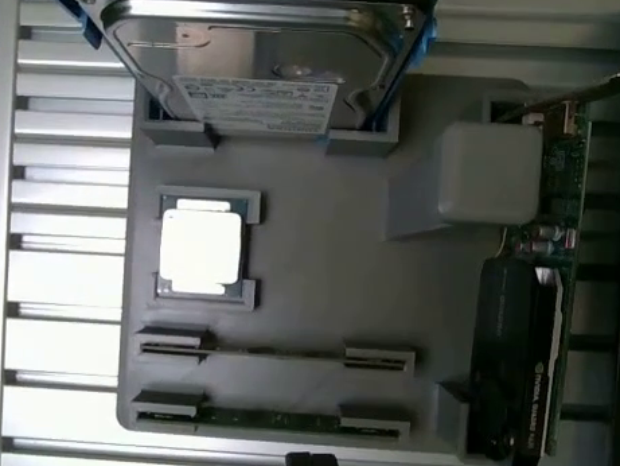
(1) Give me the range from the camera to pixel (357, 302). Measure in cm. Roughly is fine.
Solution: 29cm
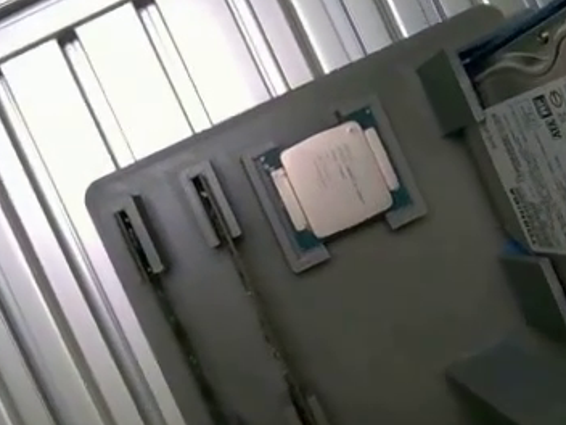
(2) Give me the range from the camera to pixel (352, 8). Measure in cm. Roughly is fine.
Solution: 30cm
